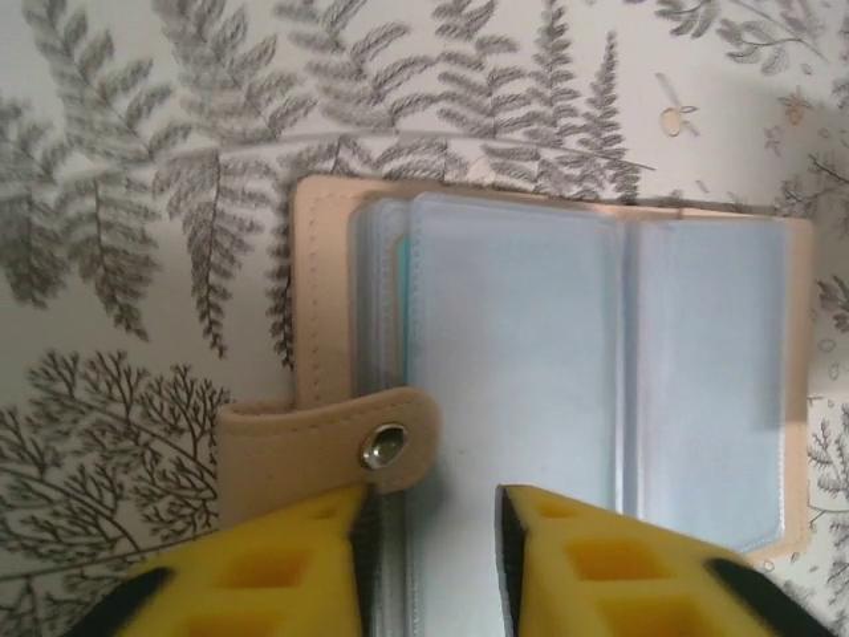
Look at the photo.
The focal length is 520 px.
In image space from the wrist cam, does the gripper go up or down toward the metal stud located at x=386, y=447? Return JSON.
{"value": "up"}
Tell me how to nudge the arm so it's aiming right at the tan snap strap located at x=324, y=445. Report lengths in inches. Return JSON. Count right and up as positive.
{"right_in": -0.8, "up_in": 0.6}
distance left right from fingers to the metal stud located at x=386, y=447, in inches? Return JSON. Use signs: + is right.
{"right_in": -0.4}
